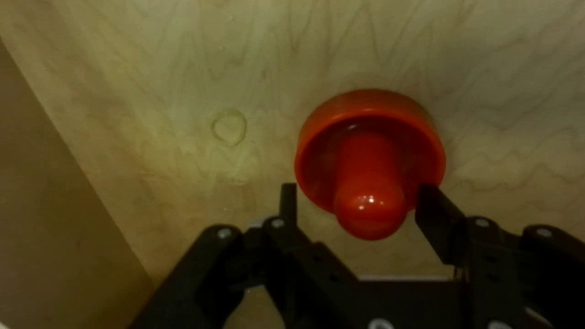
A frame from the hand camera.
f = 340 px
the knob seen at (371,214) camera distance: 5 in
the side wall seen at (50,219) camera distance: 8 in
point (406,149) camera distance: 6 in
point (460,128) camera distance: 7 in
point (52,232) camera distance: 8 in
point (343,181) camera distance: 6 in
